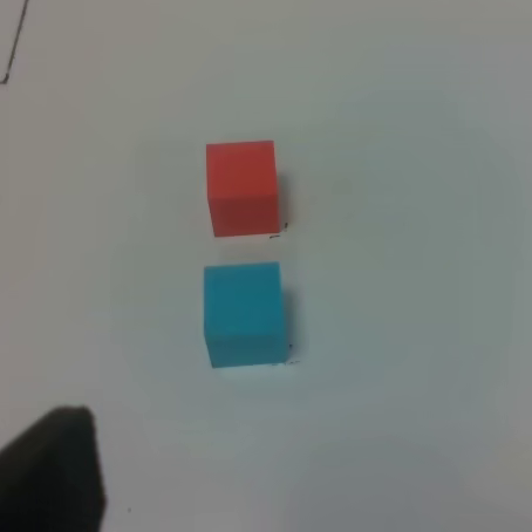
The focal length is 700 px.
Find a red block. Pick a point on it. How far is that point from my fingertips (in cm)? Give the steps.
Where the fingertips would meet: at (334, 436), depth ≈ 12.0 cm
Red block: at (243, 186), depth ≈ 40.2 cm
Forward = object depth − fingertip depth = 40.2 − 12.0 = 28.2 cm
Right of the fingertips ≈ -4.1 cm
Down from the fingertips ≈ -6.9 cm
Total distance = √(forward² + right² + down²) = √(28.2² + (-4.1)² + (-6.9)²) = 29.3 cm
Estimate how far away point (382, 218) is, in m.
0.440
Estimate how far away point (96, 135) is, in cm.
47.7
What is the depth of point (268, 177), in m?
0.405
